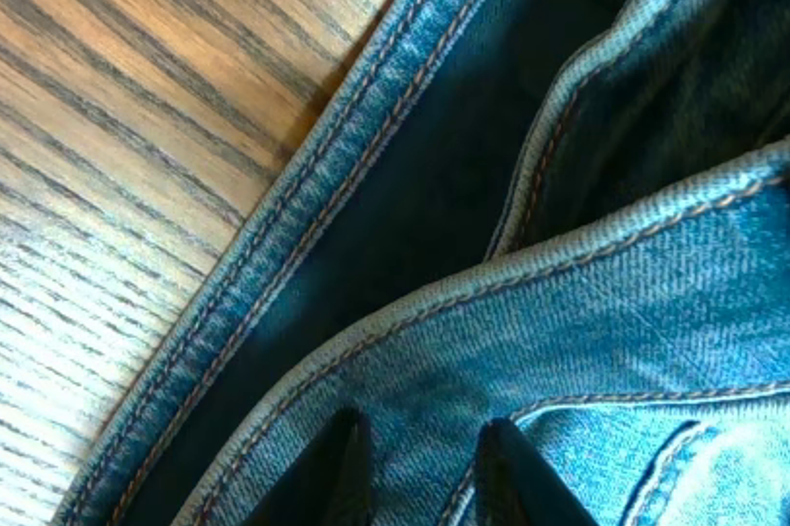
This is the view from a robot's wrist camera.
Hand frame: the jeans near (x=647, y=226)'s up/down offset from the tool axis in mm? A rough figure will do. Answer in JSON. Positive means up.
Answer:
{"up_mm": 35}
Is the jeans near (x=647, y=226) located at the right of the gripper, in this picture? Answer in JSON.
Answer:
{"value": true}
